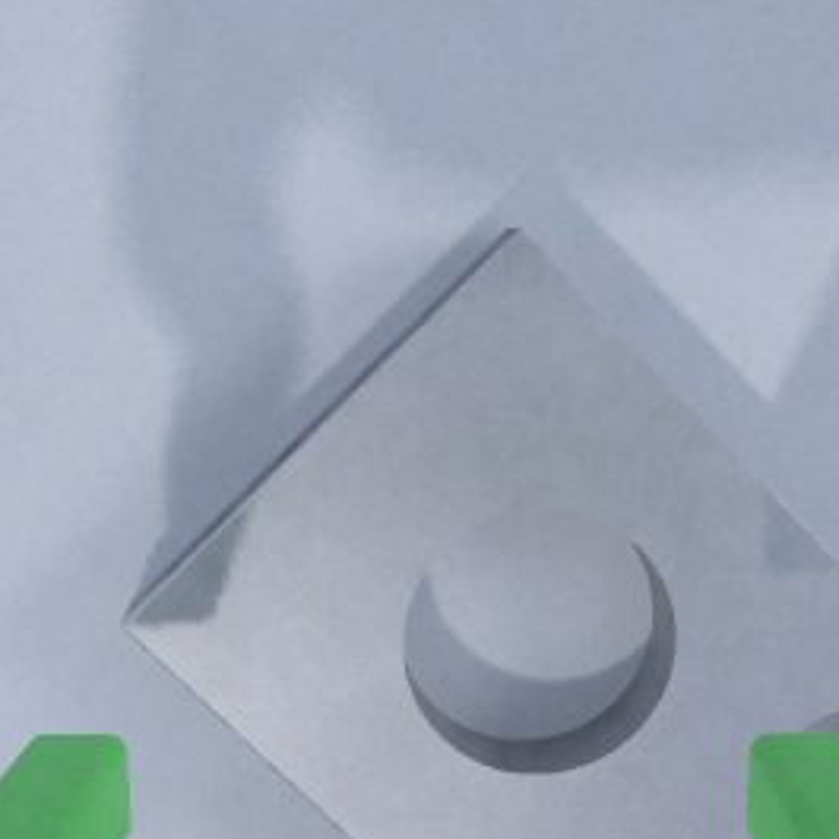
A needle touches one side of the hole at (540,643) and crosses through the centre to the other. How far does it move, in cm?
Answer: 3.3
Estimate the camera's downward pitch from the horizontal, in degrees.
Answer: 81
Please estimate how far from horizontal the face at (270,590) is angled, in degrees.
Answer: 0
